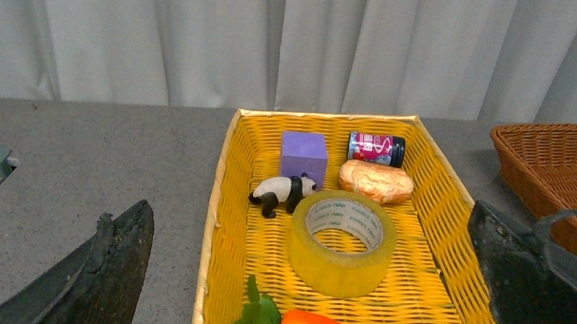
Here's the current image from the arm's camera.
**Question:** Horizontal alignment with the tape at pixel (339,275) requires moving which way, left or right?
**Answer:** right

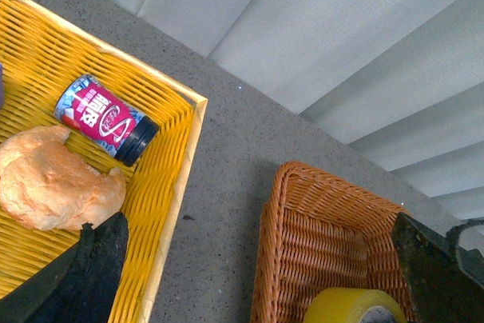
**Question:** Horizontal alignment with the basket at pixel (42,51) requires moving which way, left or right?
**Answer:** left

